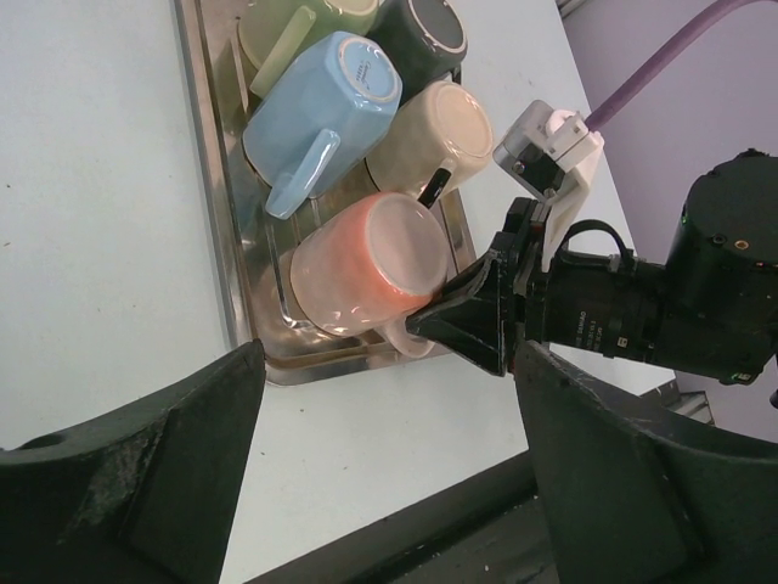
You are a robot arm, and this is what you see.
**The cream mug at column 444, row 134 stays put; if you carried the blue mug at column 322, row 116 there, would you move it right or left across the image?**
Right

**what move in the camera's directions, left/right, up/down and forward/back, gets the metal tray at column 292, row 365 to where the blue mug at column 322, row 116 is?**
Right: 1.0 inches / up: 6.4 inches / back: 1.3 inches

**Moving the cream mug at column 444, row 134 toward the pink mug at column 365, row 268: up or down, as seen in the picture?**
Down

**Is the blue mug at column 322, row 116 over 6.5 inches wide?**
Nope

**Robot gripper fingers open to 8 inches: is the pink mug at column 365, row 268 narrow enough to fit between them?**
Yep

